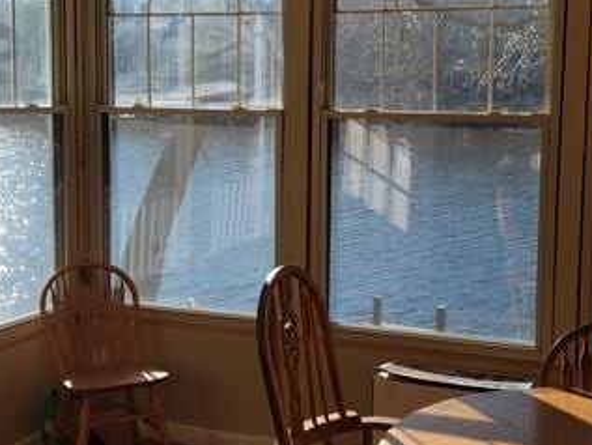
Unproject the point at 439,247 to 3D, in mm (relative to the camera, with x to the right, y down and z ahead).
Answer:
(579, 100, 3545)

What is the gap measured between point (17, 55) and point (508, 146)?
2.07 metres

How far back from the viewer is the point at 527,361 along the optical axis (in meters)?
3.39

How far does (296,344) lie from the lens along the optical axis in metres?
2.52

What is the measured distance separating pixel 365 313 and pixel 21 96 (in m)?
1.71

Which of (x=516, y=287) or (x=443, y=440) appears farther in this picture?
(x=516, y=287)

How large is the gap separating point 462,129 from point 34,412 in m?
2.19

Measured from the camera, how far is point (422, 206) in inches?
140

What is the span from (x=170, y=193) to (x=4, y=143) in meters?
0.74

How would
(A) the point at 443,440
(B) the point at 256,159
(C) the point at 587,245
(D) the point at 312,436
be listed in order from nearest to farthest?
(A) the point at 443,440 < (D) the point at 312,436 < (C) the point at 587,245 < (B) the point at 256,159

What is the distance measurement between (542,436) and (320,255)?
172 cm

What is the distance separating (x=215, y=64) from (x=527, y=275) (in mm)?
1593

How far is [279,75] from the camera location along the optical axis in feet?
12.3

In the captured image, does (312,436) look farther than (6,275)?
No

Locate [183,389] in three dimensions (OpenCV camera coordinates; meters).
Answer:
(-0.50, 0.75, 4.06)

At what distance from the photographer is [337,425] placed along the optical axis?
2579 mm

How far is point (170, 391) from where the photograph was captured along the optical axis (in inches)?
161

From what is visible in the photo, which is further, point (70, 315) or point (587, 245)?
point (70, 315)

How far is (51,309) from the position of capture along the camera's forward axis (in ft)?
13.0

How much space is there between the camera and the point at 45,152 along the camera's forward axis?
12.9 ft

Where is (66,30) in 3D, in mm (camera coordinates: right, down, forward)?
(-1023, -857, 3980)

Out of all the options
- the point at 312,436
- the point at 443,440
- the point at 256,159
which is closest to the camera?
the point at 443,440

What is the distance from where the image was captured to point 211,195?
394 centimetres
